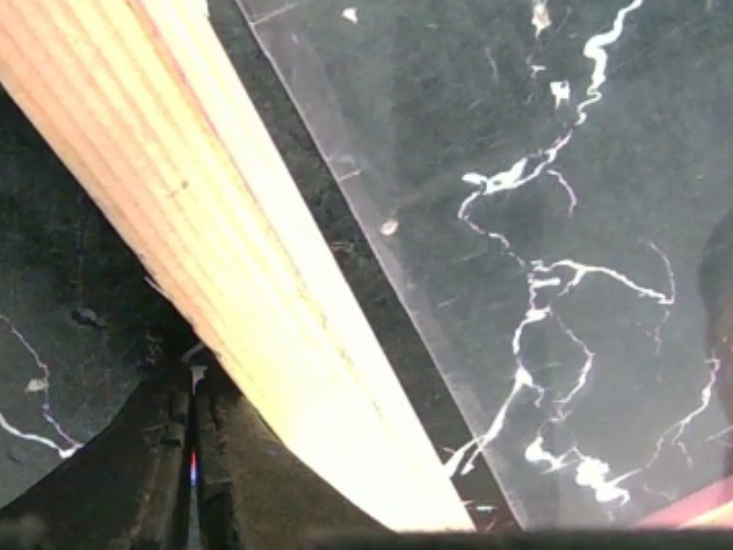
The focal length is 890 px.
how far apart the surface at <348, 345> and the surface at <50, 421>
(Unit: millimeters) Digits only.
53
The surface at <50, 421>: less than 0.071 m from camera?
nope
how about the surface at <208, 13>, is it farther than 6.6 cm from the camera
yep
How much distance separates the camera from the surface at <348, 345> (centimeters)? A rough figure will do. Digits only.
13
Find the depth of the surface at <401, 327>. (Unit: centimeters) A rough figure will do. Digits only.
16
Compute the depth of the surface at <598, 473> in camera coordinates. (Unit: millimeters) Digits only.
234
